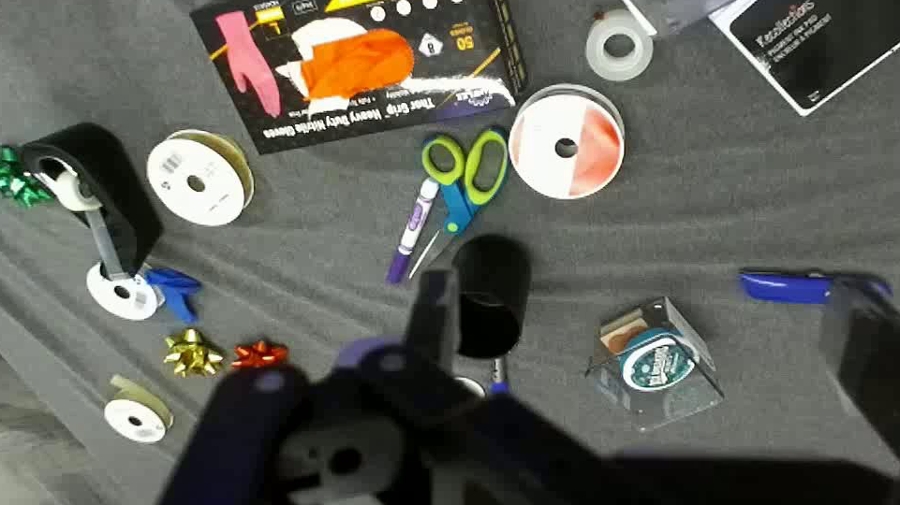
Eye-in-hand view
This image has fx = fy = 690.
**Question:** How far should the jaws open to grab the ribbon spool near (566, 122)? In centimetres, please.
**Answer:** Around 10.2cm, I'd say.

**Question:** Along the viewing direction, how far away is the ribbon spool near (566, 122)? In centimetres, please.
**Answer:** 59.2cm, roughly.

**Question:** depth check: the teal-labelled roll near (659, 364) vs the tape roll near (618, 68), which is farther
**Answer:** Looks like the teal-labelled roll.

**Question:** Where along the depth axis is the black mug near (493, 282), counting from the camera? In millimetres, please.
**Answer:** The black mug near (493, 282) sits about 627mm away.

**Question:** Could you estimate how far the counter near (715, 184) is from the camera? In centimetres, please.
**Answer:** Estimated at 63.0cm.

